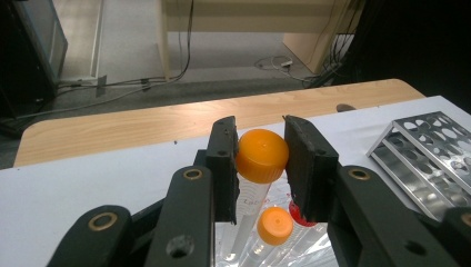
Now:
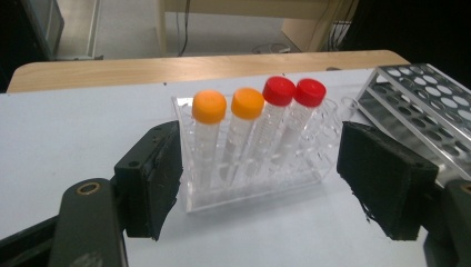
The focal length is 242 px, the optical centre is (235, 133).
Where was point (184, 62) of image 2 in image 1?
[193, 110]
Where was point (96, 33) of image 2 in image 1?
[99, 53]
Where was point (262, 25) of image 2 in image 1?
[263, 37]
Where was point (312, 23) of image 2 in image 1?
[314, 37]
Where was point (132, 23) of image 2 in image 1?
[135, 41]
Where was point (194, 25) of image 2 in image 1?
[197, 40]
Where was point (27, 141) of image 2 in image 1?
[38, 226]
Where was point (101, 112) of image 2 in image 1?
[112, 183]
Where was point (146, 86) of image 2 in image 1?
[156, 146]
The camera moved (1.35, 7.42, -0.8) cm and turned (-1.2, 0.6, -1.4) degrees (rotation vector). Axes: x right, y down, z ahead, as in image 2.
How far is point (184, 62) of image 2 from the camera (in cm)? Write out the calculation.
In image 1: (193, 110)
Lens distortion: small
With the camera's turn undone = (193, 110) rotated by (1.2, -0.6, 1.4) degrees = (191, 104)
Shift in y = 104 - 62 = 42 px
Pixels from centre = 104 - 133 = -29 px
Depth = (focal length * move down - pixels from centre * move ahead) / shift = (242 * 7.42 - (-29) * (-0.8)) / 42 = (1795.64 - 23.2) / 42 = 1772.44 / 42 = 42.2 cm
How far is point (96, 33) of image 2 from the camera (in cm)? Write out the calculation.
In image 1: (99, 53)
Lens distortion: small
With the camera's turn undone = (99, 53) rotated by (1.2, -0.6, 1.4) degrees = (97, 43)
Shift in y = 43 - 33 = 10 px
Pixels from centre = 43 - 133 = -90 px
Depth = (focal length * move down - pixels from centre * move ahead) / shift = (242 * 7.42 - (-90) * (-0.8)) / 10 = (1795.64 - 72) / 10 = 1723.64 / 10 = 172.4 cm
